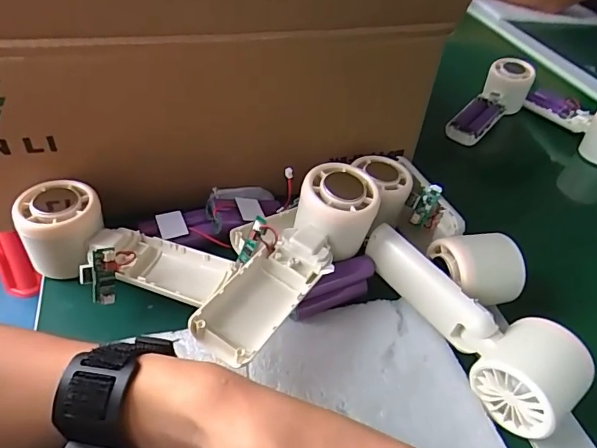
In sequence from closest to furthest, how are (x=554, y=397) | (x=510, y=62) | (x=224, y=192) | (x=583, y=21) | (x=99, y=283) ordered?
(x=554, y=397) < (x=99, y=283) < (x=224, y=192) < (x=510, y=62) < (x=583, y=21)

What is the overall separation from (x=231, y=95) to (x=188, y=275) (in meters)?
0.139

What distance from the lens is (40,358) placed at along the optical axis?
9.25 inches

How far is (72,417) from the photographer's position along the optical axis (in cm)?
21.0

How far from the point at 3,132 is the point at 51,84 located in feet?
0.169

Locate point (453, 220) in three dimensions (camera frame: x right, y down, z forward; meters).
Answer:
(0.128, -0.003, 0.383)

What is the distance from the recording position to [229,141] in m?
0.393

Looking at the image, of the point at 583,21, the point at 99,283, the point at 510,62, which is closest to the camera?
the point at 99,283

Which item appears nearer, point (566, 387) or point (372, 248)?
point (566, 387)

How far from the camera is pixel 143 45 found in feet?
0.974

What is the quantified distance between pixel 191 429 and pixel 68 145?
236mm

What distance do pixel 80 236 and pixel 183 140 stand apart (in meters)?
0.106

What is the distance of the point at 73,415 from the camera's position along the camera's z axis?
0.685 ft

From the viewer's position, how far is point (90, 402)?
20.5 cm

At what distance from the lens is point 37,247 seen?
32.7cm

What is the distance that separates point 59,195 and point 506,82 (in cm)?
54.7

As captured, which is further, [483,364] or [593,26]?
[593,26]

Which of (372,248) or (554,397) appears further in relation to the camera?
(372,248)

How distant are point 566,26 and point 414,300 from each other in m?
0.945

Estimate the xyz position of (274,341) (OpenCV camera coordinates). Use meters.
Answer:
(-0.016, 0.081, 0.325)

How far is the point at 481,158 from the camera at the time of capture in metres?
0.683

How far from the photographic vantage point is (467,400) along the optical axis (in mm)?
302

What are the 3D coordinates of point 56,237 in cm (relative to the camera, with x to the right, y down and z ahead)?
(-16.5, 0.9, 32.1)
